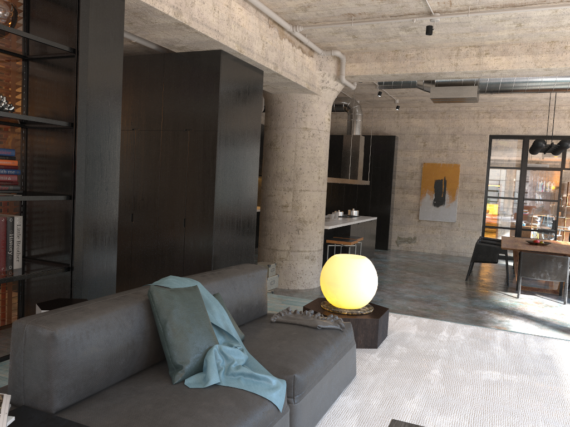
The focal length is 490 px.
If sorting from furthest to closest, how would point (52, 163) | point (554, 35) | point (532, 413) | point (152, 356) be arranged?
point (554, 35)
point (52, 163)
point (532, 413)
point (152, 356)

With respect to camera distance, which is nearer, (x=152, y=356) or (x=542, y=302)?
(x=152, y=356)

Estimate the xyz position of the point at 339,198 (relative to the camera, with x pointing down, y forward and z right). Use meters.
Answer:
(-0.40, 13.50, 1.50)

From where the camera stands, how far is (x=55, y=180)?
366cm

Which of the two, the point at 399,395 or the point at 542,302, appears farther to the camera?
the point at 542,302

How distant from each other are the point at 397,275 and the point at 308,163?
3195 millimetres

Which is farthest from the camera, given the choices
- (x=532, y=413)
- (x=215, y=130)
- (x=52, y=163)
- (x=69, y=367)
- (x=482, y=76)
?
(x=482, y=76)

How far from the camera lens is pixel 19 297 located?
3.83 metres

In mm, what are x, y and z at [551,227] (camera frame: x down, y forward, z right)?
(346, 12030, 6504)

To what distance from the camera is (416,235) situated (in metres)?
13.1

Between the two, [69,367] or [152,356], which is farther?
[152,356]

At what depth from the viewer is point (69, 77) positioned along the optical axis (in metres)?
3.57

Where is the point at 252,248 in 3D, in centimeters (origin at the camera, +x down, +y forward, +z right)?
(43, 615, -41)

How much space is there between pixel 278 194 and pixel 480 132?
707cm

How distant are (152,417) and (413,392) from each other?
5.87 ft

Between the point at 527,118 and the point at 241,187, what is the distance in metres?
9.09

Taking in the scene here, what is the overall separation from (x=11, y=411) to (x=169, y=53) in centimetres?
447

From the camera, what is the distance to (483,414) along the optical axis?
107 inches

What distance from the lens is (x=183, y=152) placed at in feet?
17.7

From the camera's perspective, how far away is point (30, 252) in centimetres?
380

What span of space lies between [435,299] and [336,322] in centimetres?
503

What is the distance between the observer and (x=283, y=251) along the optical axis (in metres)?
7.69

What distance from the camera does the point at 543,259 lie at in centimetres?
786
